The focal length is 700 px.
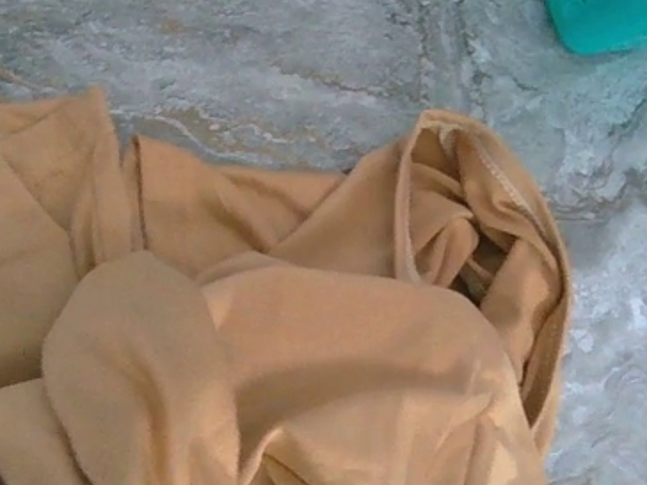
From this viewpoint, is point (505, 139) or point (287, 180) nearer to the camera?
point (287, 180)

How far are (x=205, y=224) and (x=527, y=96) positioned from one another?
0.196 metres

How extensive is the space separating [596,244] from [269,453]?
0.244 meters

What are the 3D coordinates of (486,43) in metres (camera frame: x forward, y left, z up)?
(0.365, -0.084, 0.102)

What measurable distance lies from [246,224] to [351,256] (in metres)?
0.044

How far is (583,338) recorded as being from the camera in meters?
0.346

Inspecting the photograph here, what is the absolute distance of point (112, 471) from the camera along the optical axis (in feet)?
0.516

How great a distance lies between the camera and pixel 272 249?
272mm

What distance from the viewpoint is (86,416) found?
16.6cm

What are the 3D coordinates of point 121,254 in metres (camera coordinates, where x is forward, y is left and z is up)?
(0.237, 0.067, -0.004)

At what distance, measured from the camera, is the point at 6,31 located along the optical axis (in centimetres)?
25.7

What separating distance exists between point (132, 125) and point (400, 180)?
0.107 metres

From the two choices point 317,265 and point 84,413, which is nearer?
point 84,413

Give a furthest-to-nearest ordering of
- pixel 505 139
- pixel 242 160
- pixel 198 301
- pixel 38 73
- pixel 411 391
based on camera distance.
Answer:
pixel 505 139
pixel 242 160
pixel 38 73
pixel 411 391
pixel 198 301

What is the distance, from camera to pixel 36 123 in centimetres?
24.8

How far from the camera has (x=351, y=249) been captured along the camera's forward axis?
11.14 inches

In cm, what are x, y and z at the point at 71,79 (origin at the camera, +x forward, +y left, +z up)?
(26.3, 9.1, 5.9)

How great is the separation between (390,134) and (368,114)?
0.52 inches

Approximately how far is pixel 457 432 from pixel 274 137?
0.145 m

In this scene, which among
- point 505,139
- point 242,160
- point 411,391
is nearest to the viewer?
point 411,391

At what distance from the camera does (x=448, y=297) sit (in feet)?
0.794

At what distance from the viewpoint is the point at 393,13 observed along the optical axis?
1.120ft
